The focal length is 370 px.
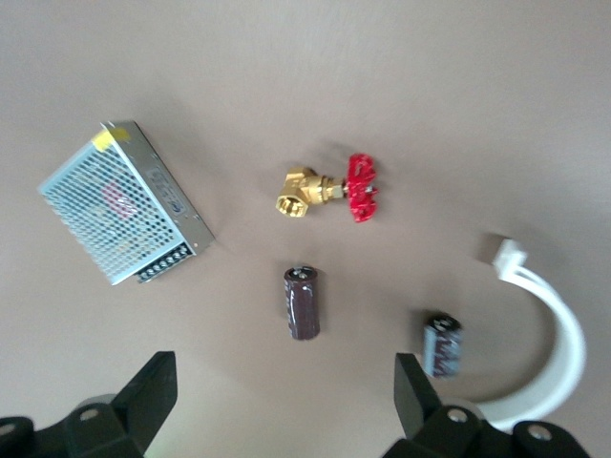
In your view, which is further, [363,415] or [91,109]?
[363,415]

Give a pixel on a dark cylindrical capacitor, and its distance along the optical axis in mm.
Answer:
(303, 301), 326 mm

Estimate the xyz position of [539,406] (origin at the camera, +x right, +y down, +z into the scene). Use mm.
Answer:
(196, 148, 311)

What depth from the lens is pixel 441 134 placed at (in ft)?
0.911

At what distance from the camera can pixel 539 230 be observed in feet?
0.939

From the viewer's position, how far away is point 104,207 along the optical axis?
0.324m

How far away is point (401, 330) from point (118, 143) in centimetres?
29.4

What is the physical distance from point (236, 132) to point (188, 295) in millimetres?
177

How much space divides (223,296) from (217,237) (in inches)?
2.52

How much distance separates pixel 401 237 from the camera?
0.312 metres

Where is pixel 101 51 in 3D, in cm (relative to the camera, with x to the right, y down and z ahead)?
(-17.5, -15.4, 31.1)

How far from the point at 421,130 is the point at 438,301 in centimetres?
14.8

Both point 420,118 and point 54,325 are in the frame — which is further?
point 54,325

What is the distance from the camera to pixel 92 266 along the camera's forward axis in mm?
396

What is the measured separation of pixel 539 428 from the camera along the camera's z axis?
95mm

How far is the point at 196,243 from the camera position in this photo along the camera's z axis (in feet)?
1.064

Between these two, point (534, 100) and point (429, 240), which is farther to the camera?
point (429, 240)

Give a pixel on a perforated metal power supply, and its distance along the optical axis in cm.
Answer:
(125, 202), 31.7 cm

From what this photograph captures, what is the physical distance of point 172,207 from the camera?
32.1 centimetres
